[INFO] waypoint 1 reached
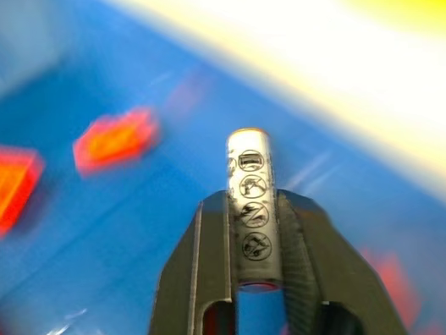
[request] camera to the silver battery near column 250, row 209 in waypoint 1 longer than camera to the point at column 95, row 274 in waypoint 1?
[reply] No
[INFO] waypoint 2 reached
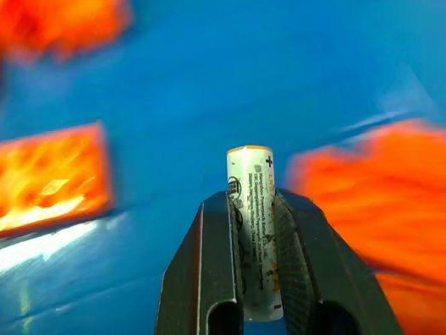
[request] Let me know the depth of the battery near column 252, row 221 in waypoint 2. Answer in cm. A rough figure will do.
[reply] 9
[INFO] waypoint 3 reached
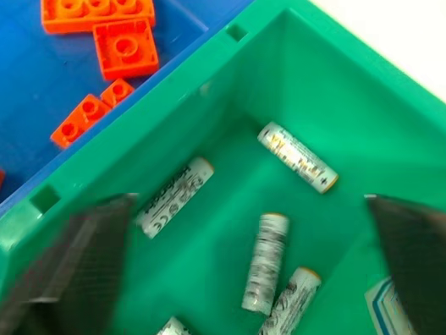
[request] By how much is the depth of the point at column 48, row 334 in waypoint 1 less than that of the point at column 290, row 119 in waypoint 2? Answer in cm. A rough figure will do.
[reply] 3
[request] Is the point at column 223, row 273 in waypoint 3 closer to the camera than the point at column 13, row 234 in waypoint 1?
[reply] No
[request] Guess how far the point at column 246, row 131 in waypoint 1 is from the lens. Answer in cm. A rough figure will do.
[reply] 11
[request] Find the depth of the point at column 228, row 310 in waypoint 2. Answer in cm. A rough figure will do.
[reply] 6
